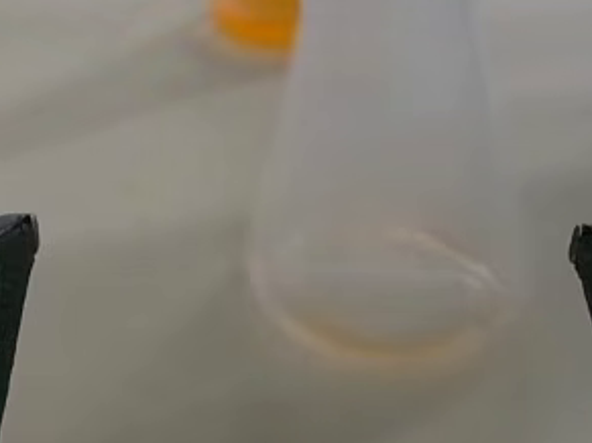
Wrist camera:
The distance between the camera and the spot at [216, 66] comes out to 0.396 meters.
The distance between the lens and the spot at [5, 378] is 0.088 meters.
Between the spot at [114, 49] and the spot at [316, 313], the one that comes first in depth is the spot at [316, 313].
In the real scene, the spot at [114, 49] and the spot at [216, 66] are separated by 0.062 meters, point to point.
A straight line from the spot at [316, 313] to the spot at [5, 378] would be 0.154 meters long.
